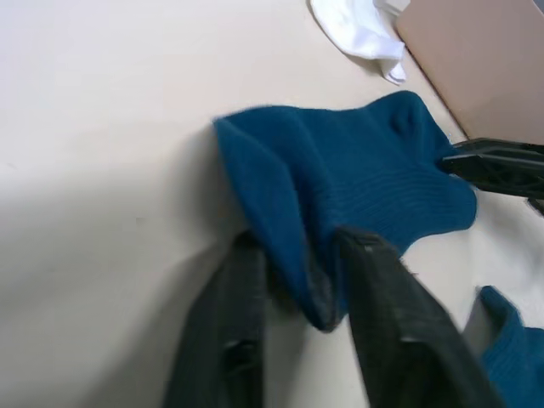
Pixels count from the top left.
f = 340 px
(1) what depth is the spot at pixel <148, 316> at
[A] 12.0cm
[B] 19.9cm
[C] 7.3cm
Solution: C
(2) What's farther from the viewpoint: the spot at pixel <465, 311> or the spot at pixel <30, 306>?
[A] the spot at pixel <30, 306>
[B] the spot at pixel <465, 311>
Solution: B
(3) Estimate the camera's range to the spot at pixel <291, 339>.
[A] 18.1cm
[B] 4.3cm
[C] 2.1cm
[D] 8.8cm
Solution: D
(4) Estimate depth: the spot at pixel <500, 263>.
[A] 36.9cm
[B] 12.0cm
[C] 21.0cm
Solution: C
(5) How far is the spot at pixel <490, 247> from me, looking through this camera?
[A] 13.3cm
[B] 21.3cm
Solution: B
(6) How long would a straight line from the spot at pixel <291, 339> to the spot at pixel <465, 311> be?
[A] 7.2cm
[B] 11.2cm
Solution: B
